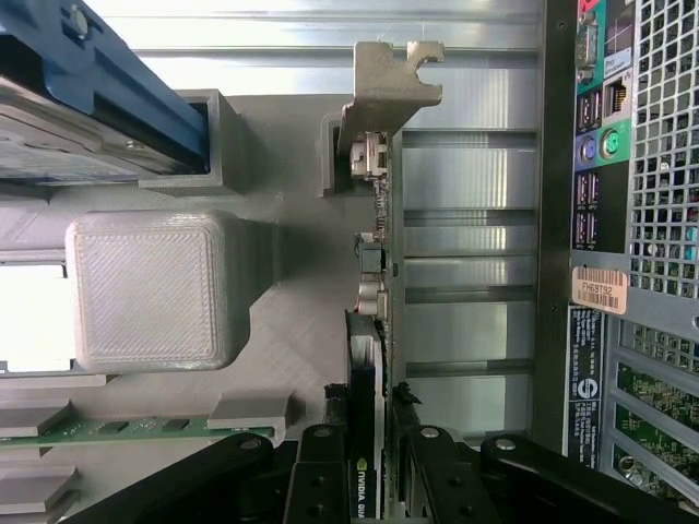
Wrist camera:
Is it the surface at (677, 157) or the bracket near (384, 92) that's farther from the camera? The surface at (677, 157)
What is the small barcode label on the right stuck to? the metal computer case
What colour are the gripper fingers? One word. Black
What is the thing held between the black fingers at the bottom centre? It's an NVIDIA graphics card, seen edge-on.
